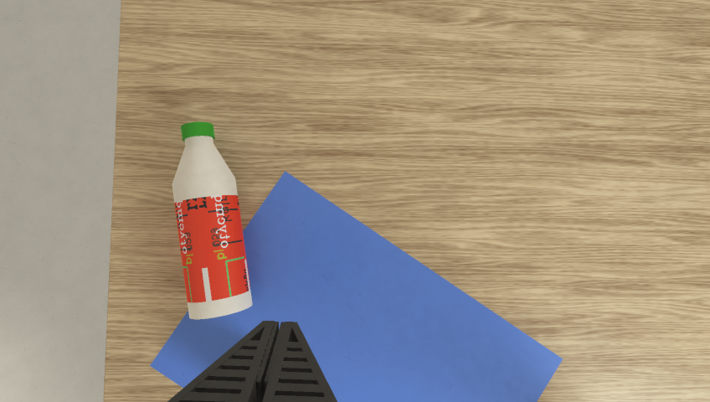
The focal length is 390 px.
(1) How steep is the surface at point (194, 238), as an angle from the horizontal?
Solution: 14°
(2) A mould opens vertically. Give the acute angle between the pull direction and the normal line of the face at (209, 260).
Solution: 8°
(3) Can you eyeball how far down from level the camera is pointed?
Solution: 86°
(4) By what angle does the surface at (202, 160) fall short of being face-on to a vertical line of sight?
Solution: 30°
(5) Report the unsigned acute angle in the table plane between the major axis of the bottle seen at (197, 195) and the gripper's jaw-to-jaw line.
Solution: 79°
